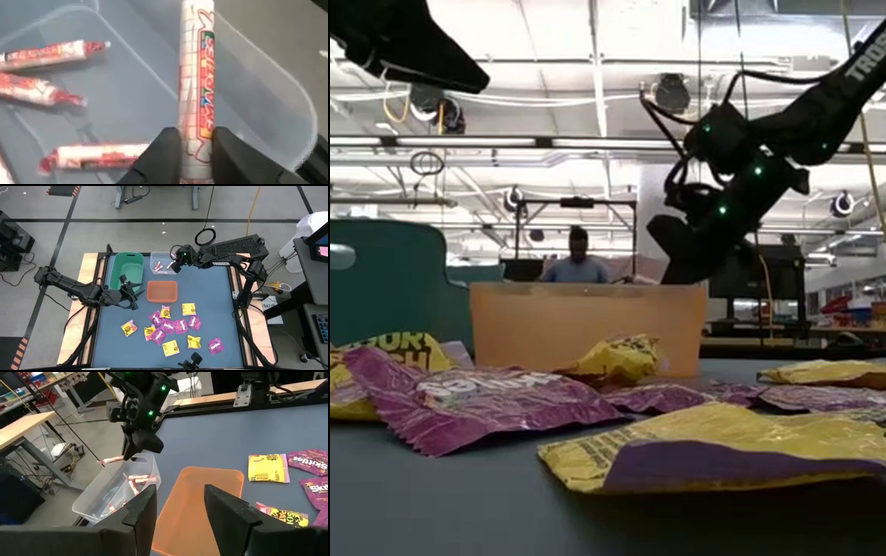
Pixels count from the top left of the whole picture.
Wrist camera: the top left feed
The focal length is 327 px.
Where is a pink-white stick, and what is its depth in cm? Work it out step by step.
Location: (196, 74)
Endpoints: (179, 94), (214, 95)
Size in pixels = sqrt((214 - 179)^2 + (95 - 94)^2) = 35 px
Physical size ≈ 1.1 cm
Distance from the camera = focal length * physical size / size in pixels = 327 * 1.1 / 35 = 10.3 cm
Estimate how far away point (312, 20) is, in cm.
147.1
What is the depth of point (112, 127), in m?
0.20
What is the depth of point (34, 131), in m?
0.19
